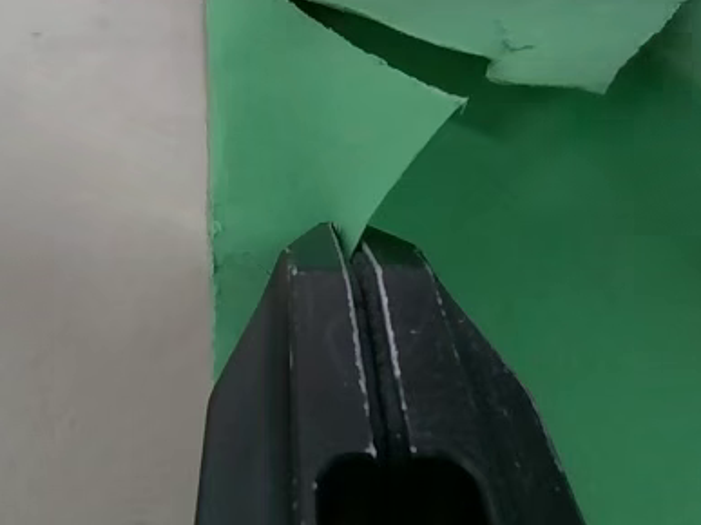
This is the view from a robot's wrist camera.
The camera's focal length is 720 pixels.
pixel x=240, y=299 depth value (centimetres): 10
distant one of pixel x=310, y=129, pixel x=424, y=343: pixel x=310, y=129
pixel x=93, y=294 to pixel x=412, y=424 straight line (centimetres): 6
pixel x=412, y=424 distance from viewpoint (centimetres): 6
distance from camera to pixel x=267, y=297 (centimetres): 7
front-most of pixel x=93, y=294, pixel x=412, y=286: pixel x=412, y=286
